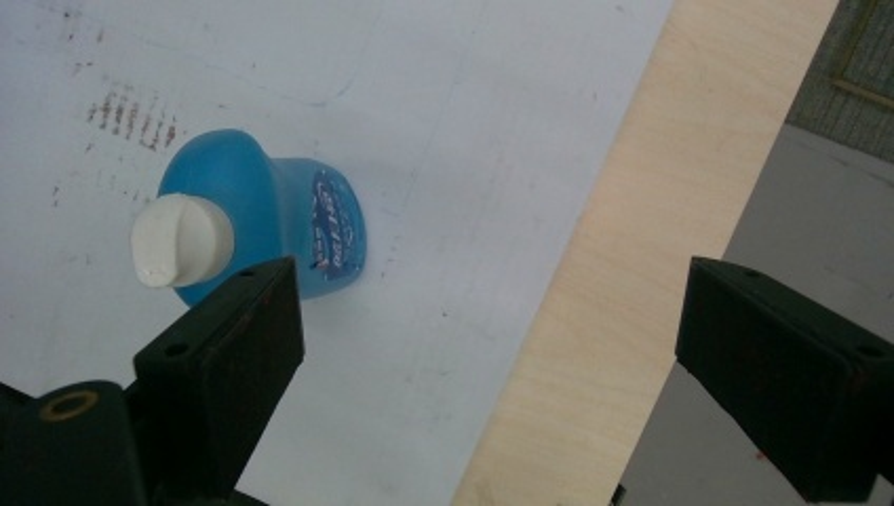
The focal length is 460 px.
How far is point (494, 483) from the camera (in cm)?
36.3
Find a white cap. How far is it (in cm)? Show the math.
Location: (182, 235)
Edges: (182, 195), (182, 285)
Apparent span = 285 - 195 = 90 px
Real span ≈ 3.2 cm
Distance = focal length * real span / apparent span = 460 * 3.2 / 90 = 16.4 cm
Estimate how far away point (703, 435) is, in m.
1.015
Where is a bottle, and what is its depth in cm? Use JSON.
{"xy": [247, 209], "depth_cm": 18.7}
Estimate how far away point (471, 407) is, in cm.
34.9
